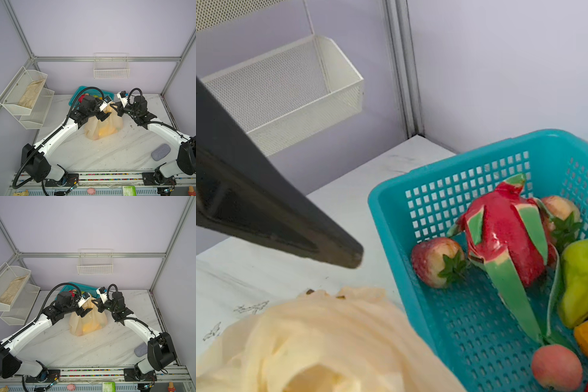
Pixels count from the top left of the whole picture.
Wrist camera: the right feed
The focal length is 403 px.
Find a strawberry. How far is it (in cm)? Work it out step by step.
Location: (437, 262)
Edge pixels: (425, 241), (451, 278)
Size in the image = sqrt((451 - 425)^2 + (278 - 241)^2) = 45 px
True size: about 5.0 cm
Distance = focal length * true size / size in the image = 403 * 5.0 / 45 = 44.8 cm
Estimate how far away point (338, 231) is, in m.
0.13
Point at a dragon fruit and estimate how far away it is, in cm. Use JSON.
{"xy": [506, 236], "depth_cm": 42.0}
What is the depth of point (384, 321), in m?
0.10
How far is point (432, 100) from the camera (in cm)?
75.4
